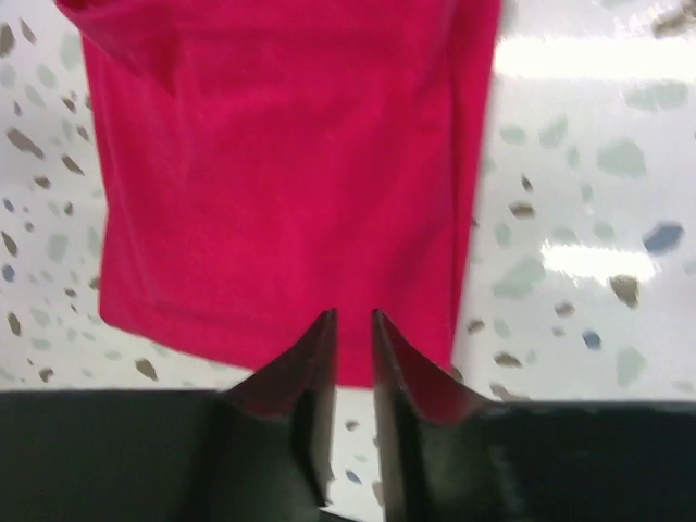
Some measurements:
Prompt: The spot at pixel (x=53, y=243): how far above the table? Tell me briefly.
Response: It's 0.0 centimetres up.

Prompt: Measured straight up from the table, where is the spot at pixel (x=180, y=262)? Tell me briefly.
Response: It's 1.7 centimetres up.

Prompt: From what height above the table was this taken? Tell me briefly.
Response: It's 21.2 centimetres up.

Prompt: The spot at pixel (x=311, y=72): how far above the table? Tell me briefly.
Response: It's 2.3 centimetres up.

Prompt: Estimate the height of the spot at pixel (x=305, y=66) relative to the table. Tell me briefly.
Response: It's 2.3 centimetres up.

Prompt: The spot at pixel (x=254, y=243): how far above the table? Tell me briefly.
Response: It's 1.6 centimetres up.

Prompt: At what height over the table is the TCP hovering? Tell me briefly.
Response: The tips are 8.3 centimetres up.

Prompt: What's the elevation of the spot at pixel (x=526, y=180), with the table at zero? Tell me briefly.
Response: It's 0.0 centimetres up.

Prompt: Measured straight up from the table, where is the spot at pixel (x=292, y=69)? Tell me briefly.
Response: It's 2.4 centimetres up.

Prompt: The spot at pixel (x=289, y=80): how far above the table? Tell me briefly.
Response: Its height is 2.3 centimetres.

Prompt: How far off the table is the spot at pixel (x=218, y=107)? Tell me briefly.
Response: Its height is 2.1 centimetres.

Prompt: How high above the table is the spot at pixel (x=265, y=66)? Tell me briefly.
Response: It's 2.4 centimetres up.

